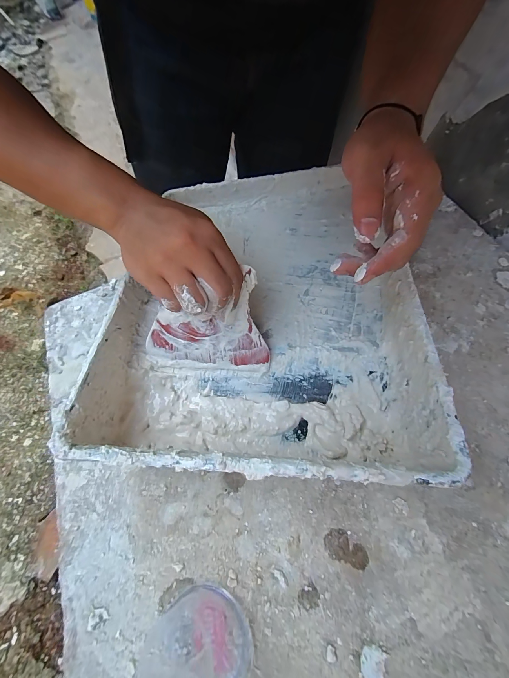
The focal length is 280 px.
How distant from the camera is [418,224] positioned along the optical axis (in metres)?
0.174

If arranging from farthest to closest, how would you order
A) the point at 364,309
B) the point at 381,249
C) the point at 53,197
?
the point at 364,309 → the point at 53,197 → the point at 381,249

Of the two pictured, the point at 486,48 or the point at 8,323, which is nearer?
the point at 486,48

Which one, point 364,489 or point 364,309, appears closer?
point 364,489

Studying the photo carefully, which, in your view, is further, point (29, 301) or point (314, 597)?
point (29, 301)

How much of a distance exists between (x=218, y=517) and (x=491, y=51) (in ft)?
1.744

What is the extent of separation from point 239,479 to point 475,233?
39.4 centimetres

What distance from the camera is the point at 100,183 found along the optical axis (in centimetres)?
21.5

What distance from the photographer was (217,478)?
0.842ft

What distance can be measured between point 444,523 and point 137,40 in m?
0.611

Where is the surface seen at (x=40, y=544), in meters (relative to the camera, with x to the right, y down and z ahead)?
(-0.574, 0.552, 0.757)

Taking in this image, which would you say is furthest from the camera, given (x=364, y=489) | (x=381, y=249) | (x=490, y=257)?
(x=490, y=257)

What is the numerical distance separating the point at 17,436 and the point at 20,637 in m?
0.513

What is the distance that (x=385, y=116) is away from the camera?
0.637ft

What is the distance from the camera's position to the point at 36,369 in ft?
3.386

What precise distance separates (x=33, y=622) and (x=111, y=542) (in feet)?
2.713

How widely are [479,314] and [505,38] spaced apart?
27.2 centimetres

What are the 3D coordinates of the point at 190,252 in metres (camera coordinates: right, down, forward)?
(-0.045, -0.061, 0.199)

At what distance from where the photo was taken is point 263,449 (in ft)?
0.848

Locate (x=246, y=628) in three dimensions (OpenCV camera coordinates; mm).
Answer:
(-6, 212, 206)

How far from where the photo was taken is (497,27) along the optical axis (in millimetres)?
281

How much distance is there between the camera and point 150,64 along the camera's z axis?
37.1 centimetres

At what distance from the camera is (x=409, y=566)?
8.53 inches
